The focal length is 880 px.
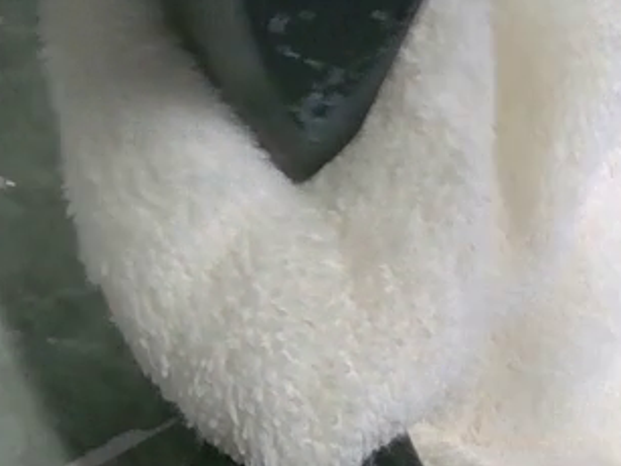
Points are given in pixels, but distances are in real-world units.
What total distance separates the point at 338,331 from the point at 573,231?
57 millimetres

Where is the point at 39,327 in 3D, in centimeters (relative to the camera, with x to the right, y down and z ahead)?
(-4.2, 1.5, 13.8)

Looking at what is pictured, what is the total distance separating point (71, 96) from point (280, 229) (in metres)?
0.034

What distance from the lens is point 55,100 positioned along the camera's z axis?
0.128 meters

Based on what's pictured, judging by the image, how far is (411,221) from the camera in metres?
0.122

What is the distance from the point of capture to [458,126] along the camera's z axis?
0.126 metres

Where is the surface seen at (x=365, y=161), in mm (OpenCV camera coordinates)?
(8, -10, 123)

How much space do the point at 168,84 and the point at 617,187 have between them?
8.3cm

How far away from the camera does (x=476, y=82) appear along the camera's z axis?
0.130m

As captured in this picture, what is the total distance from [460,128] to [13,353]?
7.6 centimetres

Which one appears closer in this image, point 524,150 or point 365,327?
point 365,327

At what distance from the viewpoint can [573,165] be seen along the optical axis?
14.0 cm

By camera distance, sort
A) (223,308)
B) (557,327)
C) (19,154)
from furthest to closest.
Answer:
1. (557,327)
2. (19,154)
3. (223,308)

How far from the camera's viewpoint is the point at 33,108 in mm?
133

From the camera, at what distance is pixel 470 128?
128 millimetres

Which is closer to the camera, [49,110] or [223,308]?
[223,308]

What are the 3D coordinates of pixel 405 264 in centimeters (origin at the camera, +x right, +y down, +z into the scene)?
(1.3, 0.4, 12.1)

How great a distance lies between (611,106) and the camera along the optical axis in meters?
0.141

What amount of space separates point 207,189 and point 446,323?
38 mm

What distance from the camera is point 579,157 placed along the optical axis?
140 millimetres

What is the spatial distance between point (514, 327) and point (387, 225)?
42 mm

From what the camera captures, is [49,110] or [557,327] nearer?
[49,110]

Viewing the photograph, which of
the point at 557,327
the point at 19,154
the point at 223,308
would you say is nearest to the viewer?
the point at 223,308
